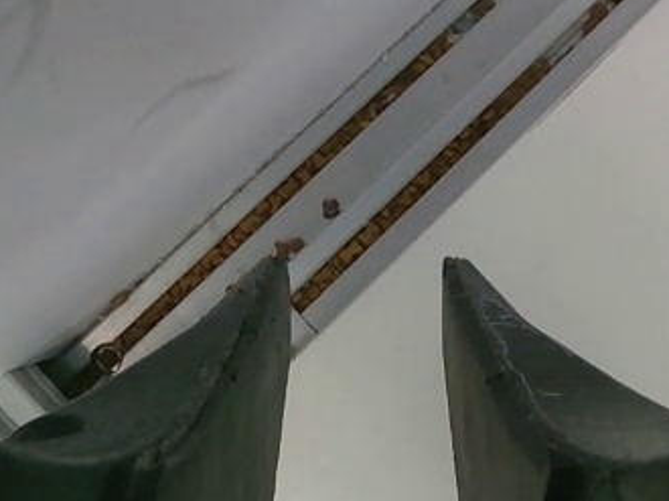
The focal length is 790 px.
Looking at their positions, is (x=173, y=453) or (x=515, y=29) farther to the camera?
(x=515, y=29)

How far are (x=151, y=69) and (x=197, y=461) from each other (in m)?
0.12

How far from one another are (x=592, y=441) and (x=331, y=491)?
25.9 centimetres

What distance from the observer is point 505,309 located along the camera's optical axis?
0.383 feet

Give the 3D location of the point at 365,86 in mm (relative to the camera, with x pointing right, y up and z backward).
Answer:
(15, 78, -370)

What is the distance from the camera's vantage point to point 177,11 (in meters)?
0.15

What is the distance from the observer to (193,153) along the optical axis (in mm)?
262

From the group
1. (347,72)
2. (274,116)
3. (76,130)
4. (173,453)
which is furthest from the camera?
(347,72)

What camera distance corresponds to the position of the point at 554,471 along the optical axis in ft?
0.19

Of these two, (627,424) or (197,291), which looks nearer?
(627,424)

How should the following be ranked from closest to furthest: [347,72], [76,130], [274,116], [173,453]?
[173,453] → [76,130] → [274,116] → [347,72]

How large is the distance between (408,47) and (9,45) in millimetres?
270

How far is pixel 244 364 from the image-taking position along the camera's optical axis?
3.84 inches

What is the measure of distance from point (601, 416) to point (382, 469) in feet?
0.81

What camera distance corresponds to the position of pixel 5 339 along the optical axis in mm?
286

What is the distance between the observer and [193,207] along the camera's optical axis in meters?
0.34

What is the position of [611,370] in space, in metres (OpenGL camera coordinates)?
(0.112, -0.048, -0.317)

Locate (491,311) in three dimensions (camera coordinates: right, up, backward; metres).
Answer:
(0.023, -0.009, -0.114)

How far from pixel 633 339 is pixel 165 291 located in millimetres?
204

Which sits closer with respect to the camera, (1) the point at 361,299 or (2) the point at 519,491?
(2) the point at 519,491

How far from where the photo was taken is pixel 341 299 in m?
0.32

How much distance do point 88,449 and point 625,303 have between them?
287mm

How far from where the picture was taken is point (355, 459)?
12.38 inches
